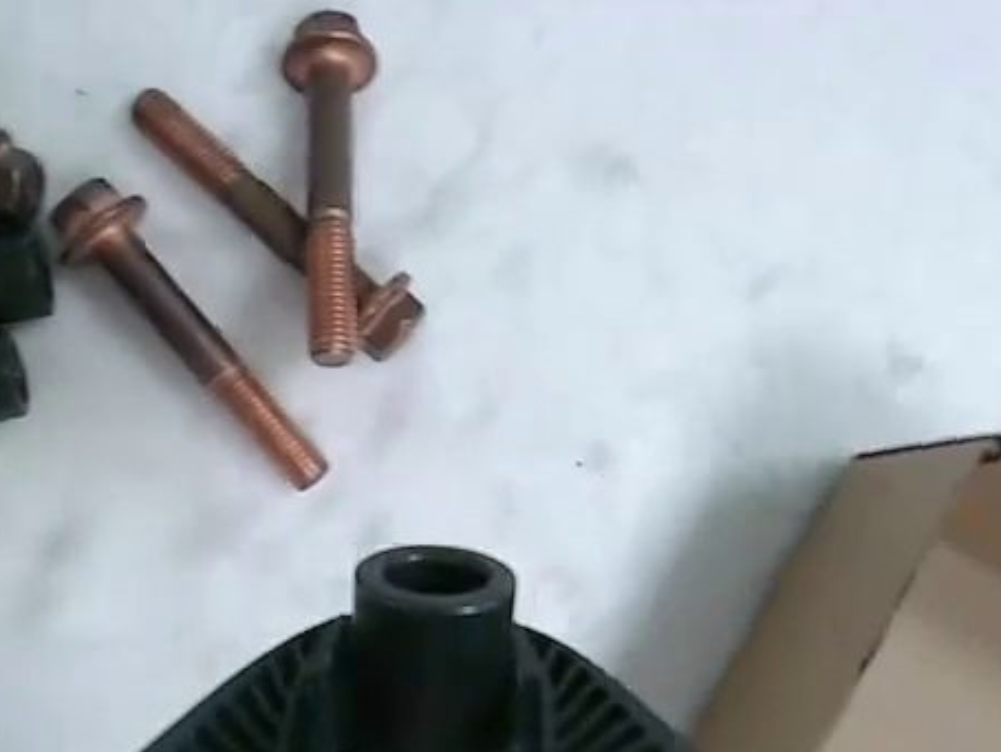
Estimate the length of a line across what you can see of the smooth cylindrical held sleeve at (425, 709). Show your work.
Real size ~ 2.0 cm
Edges: (351, 707), (516, 713)
Size in pixels = sqrt((516 - 351)**2 + (713 - 707)**2) = 165 px
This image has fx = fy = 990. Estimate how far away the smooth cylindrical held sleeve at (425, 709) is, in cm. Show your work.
Distance = focal length * real size / size in pixels = 990 * 2.0 / 165 = 12.0 cm
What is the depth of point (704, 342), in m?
0.24
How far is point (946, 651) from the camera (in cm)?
24.4
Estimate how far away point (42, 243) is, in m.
0.20
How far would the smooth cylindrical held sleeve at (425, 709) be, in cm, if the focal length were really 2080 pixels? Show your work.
Distance = focal length * real size / size in pixels = 2080 * 2.0 / 165 = 25.2 cm
